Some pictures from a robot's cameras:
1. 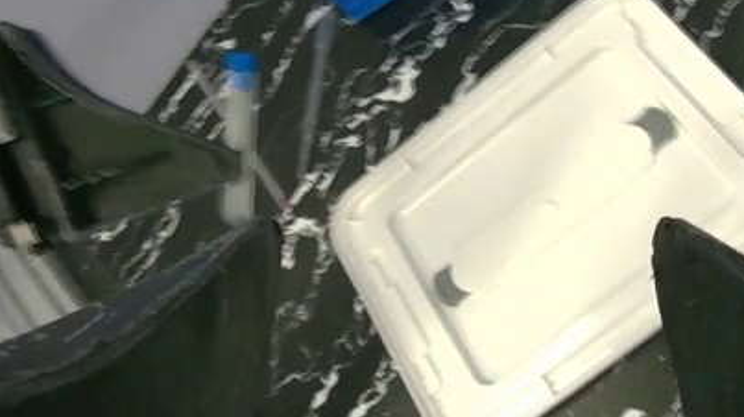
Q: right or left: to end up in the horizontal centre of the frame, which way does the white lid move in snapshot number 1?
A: left
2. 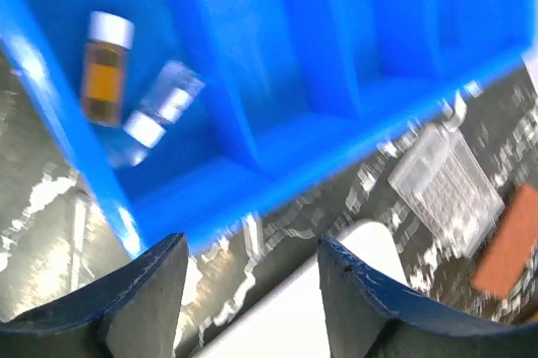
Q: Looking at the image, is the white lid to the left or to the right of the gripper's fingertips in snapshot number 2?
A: left
